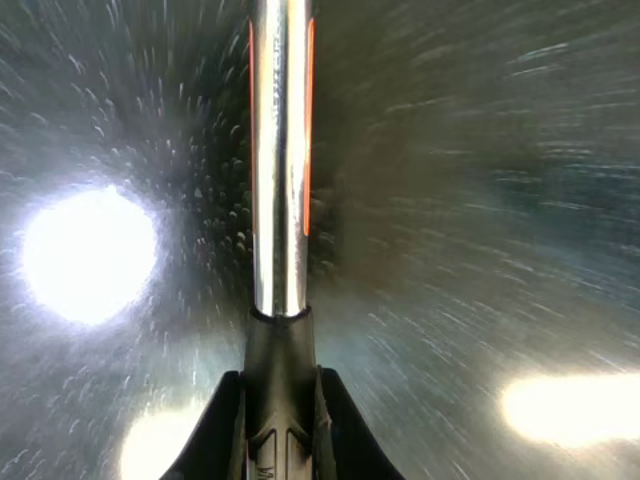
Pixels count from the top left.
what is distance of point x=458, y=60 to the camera About 8.4 centimeters
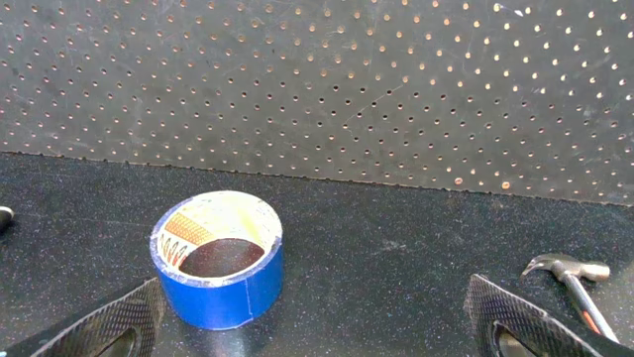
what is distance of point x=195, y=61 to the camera About 31.3 centimeters
